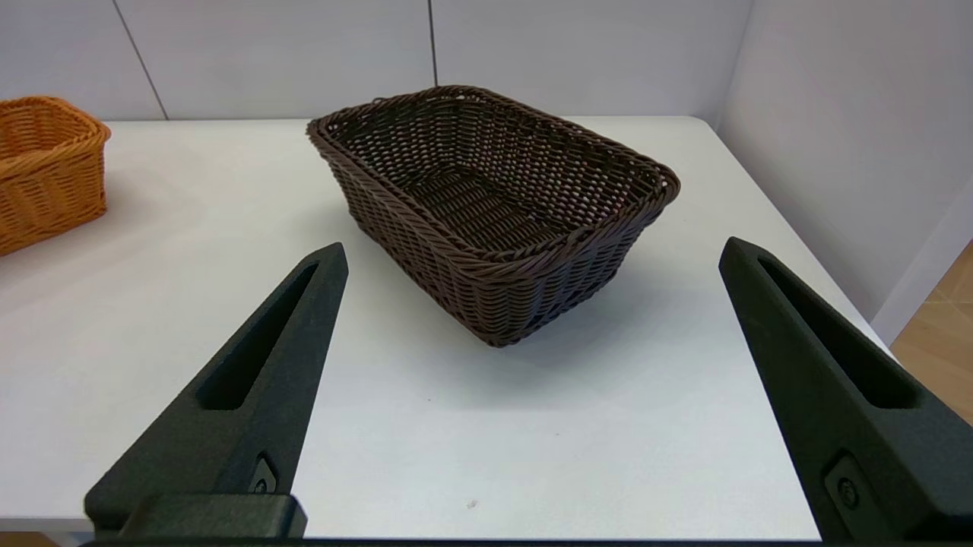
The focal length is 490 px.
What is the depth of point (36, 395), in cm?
33.9
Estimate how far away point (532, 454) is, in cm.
29.7
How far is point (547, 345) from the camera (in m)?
0.367
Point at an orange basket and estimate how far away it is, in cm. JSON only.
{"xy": [46, 172], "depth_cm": 46.1}
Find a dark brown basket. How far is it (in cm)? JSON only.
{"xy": [494, 200], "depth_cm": 50.8}
